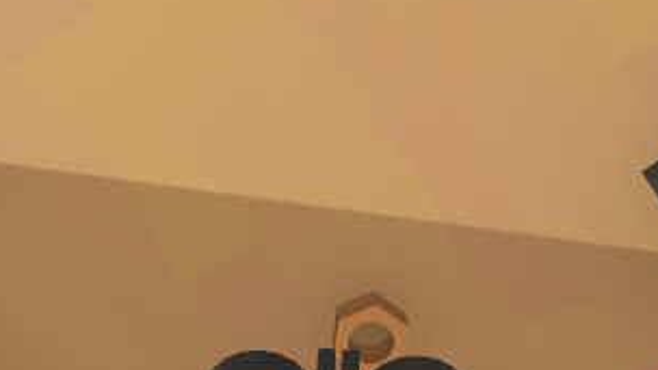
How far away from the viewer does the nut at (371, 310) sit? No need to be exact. ~19 cm
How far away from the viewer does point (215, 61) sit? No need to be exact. ~19 cm
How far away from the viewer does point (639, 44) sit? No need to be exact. ~19 cm
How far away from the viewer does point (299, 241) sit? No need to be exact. ~20 cm
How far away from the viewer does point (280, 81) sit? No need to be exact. ~19 cm
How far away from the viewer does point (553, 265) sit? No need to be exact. ~20 cm
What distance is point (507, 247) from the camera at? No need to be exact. ~20 cm
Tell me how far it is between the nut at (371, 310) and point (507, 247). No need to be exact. ~4 cm
